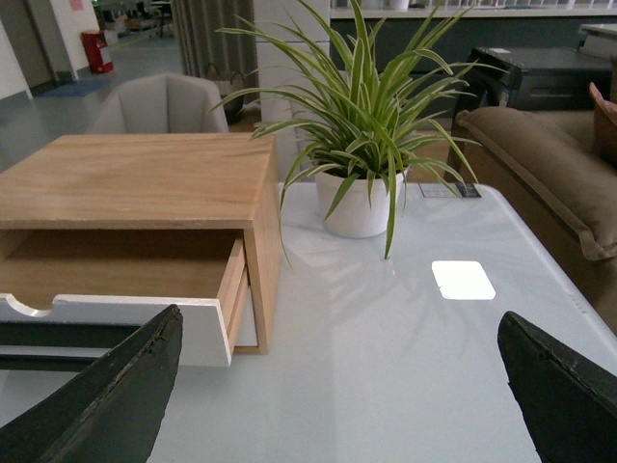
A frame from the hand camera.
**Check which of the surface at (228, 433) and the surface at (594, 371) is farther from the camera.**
surface at (228, 433)

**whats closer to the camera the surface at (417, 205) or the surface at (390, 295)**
surface at (390, 295)

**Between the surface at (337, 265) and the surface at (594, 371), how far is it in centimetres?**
60.9

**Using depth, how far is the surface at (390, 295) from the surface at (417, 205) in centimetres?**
32.3

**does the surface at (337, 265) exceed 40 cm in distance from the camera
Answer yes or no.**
yes

